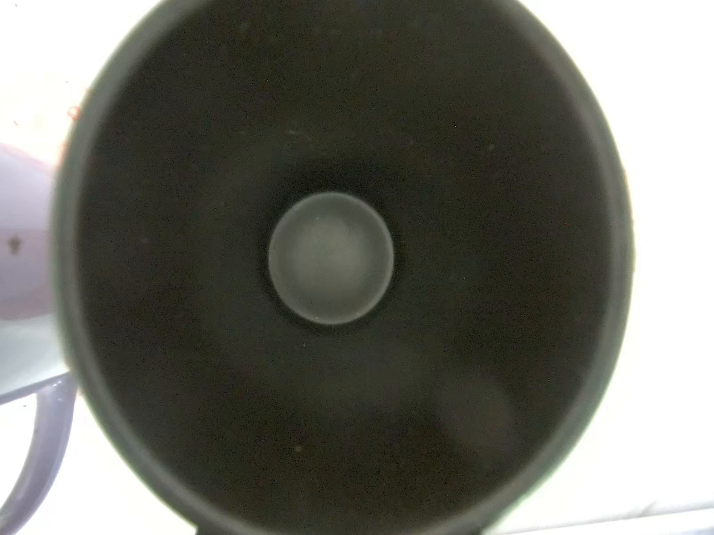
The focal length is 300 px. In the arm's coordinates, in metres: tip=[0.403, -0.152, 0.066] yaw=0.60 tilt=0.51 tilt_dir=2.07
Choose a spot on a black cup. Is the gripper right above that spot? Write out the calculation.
Black cup: at (388, 420)
Spot straight below the gripper: (328, 373)
Gap right in the picture ≈ 0.012 m
Gap up in the picture ≈ 0.014 m (as if seen from straight overhead; perspective puts the point's pixel below the landing spot)
Picture right, in the arm's axes = (cos(yaw), sin(yaw)) = (cos(0.60), sin(0.60)) = (0.825, 0.565)
Picture up, in the arm's axes = (-sin(yaw), cos(yaw)) = (-0.565, 0.825)
Move = gap right · picture right + gap up · picture up = 0.012 · (0.825, 0.565) + 0.014 · (-0.565, 0.825) = (0.002, 0.018) m
New position = tip + move = (0.403, -0.152) + (0.002, 0.018) = (0.405, -0.134) m
Distance to move = √(0.002² + 0.018²) = 0.018 m
Lined up (within 0.02 m)? 0.018 < 0.02, so yes
